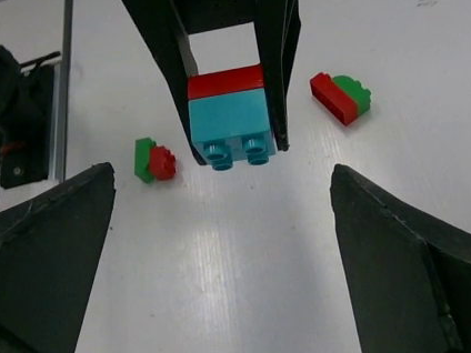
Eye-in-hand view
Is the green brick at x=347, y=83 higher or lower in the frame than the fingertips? higher
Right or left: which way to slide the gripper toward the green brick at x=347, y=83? right
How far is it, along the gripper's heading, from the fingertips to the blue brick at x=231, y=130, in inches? around 1.0 in
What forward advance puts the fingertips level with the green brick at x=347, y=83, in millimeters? around 281 mm
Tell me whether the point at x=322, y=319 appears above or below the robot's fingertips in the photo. below
